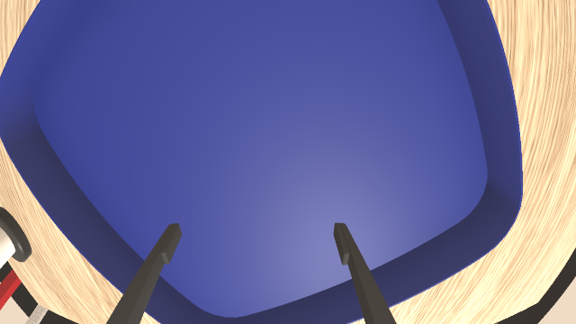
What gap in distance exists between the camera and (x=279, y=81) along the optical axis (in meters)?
0.149

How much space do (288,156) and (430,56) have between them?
0.381 feet

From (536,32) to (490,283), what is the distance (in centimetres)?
30.9

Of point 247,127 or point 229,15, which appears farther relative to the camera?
point 247,127

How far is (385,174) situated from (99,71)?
218 millimetres

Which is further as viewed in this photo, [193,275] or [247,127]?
[193,275]

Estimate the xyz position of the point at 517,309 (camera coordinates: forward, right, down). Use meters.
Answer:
(0.304, 0.450, 0.289)

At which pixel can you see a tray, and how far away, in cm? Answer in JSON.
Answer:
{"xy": [267, 146], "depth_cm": 16.5}

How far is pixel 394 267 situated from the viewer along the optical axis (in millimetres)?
201

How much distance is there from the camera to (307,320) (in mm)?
202

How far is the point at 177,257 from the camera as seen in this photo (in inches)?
8.18

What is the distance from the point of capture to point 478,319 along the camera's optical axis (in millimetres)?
291

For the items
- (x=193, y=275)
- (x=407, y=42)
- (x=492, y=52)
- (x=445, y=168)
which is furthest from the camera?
(x=193, y=275)

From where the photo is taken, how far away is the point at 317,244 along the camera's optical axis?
0.654 feet

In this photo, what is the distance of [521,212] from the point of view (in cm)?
20.0

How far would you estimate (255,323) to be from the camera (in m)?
0.228

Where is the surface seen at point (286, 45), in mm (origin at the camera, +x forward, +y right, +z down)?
(140, -1, -68)

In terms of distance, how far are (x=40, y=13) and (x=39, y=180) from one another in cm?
12.9
